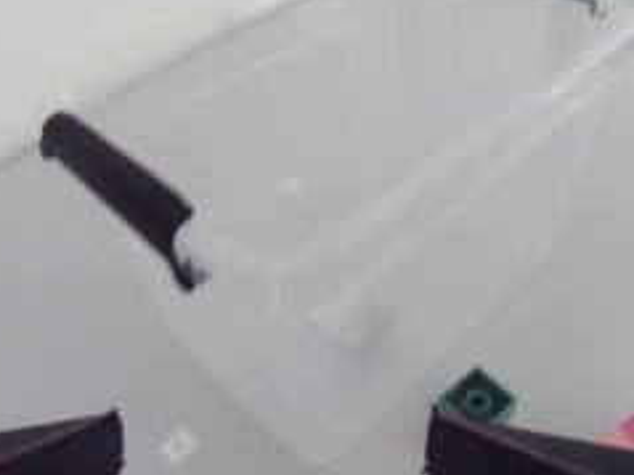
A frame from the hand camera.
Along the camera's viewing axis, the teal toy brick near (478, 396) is 30.2 cm out.
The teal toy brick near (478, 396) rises 2.1 cm from the table.
